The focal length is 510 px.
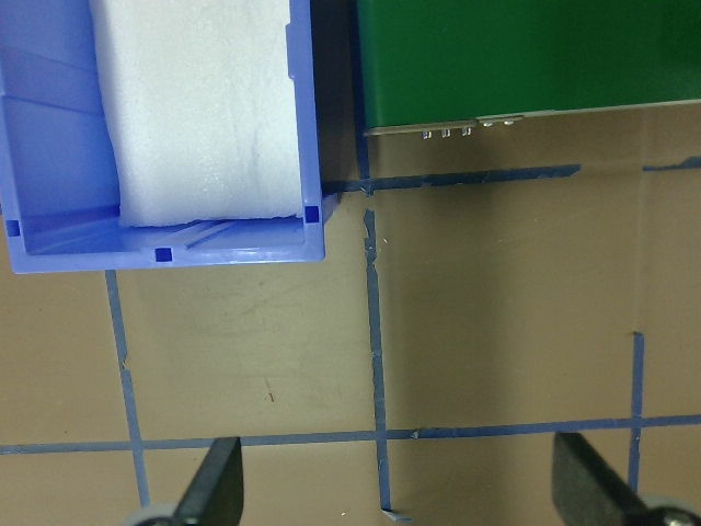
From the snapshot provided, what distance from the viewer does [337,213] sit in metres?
0.450

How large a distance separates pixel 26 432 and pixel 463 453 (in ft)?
1.415

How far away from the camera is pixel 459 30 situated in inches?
13.76

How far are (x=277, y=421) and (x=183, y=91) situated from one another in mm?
308

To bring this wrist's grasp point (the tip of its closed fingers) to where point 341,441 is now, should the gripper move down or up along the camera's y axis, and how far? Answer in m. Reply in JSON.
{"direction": "down", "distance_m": 0.113}

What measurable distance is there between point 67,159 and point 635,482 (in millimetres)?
574

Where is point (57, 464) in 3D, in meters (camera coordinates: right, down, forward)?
(-0.297, 0.200, 0.508)

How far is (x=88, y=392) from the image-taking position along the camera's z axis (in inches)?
19.36

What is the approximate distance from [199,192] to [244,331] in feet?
0.449

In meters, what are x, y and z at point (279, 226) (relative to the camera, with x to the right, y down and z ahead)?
(-0.056, -0.029, 0.386)

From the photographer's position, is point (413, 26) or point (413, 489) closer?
point (413, 26)

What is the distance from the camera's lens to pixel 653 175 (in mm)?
434

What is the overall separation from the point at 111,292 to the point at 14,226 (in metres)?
0.161

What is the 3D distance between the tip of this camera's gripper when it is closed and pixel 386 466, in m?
0.365

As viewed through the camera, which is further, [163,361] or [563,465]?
[163,361]

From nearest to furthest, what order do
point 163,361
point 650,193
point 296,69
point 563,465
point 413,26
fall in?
point 563,465
point 296,69
point 413,26
point 650,193
point 163,361

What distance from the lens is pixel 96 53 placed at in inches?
15.65

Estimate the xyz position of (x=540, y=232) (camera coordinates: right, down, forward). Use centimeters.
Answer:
(16.5, -2.8, 44.7)

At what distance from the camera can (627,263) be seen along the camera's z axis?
0.450m

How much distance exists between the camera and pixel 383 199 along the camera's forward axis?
44.6 cm

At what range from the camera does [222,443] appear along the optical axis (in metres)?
0.140

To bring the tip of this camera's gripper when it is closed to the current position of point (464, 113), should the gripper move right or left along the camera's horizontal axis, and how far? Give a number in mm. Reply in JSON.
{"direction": "right", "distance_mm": 66}

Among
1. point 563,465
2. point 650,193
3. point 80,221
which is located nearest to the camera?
point 563,465

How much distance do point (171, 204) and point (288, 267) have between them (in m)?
0.113

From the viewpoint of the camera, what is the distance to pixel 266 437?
495mm

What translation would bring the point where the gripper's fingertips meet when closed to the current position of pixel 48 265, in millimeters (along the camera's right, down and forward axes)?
(-207, -57, 164)

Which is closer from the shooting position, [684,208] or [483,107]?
[483,107]
